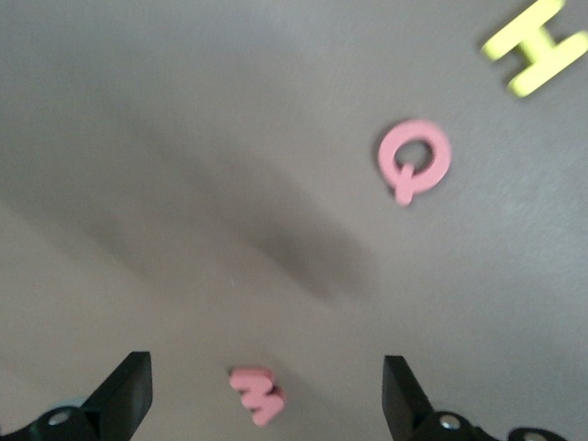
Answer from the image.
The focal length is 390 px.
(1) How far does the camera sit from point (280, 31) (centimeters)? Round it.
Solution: 19 centimeters from the camera.
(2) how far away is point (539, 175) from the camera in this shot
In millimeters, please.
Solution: It's roughly 184 millimeters from the lens.
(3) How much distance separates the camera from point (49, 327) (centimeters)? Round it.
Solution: 25 centimeters, roughly.
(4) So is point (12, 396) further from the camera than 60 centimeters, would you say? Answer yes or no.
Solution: No
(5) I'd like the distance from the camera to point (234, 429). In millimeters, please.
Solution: About 246 millimeters.
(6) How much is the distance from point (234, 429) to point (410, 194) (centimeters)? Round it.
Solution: My estimate is 18 centimeters.
